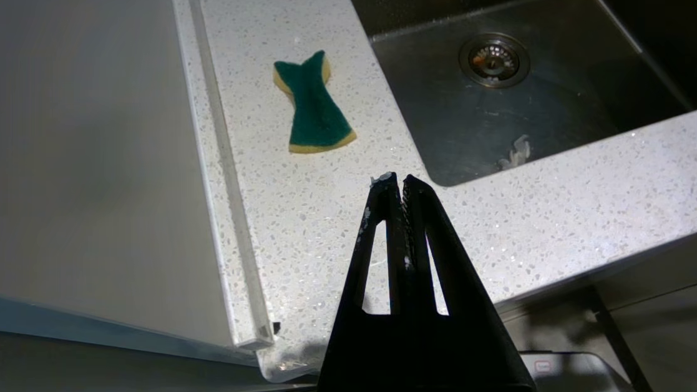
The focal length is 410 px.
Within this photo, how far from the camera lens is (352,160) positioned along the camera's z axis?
317mm

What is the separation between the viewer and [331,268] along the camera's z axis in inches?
10.94

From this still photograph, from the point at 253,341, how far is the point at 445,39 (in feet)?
1.982

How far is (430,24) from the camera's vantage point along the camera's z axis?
27.32 inches

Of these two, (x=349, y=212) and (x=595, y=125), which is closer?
(x=349, y=212)

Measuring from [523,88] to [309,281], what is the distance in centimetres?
50.9

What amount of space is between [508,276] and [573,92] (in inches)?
18.52

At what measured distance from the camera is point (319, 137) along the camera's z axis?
0.324 metres

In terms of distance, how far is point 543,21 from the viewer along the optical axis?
68.0 cm

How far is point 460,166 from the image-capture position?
1.900 ft

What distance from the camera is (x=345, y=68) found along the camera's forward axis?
36.1 centimetres

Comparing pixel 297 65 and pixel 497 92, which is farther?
pixel 497 92

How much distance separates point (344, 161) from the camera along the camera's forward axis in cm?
31.7

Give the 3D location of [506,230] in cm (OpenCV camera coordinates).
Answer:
(11.2, 2.4, 28.2)

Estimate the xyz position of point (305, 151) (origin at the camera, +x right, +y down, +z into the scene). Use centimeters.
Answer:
(-3.3, -3.5, 32.0)

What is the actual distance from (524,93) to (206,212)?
532mm

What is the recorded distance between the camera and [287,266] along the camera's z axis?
27.9cm

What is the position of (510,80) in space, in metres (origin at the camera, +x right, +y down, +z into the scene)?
(0.255, -0.181, 0.629)

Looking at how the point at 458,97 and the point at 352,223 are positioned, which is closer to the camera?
the point at 352,223

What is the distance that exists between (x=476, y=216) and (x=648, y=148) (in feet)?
0.509

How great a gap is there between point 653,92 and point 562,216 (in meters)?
0.469
